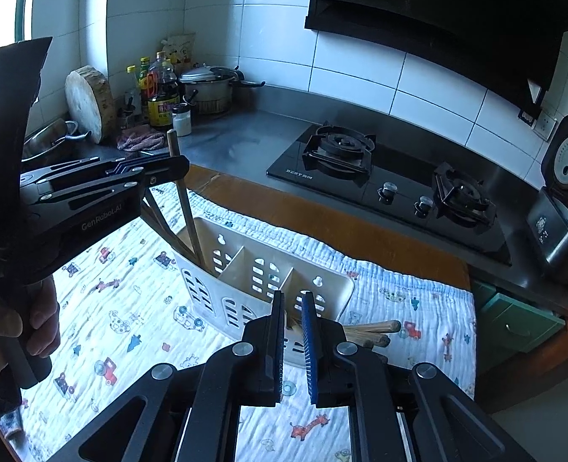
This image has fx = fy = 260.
[request] What depth would a depth sensor at the camera report for the white caddy seen at (265, 272)? In inches, please.
[reply] 12
[request] What's the depth to point (362, 257)? In inches, please.
[reply] 19
[request] If I drew a straight line from the white caddy seen at (265, 272) to the clothed tabletop seen at (130, 285), how long would it be? In inches, please.
[reply] 10
[request] Is the clothed tabletop seen at (130, 285) more distant from the camera than 7.6 inches?
[reply] yes
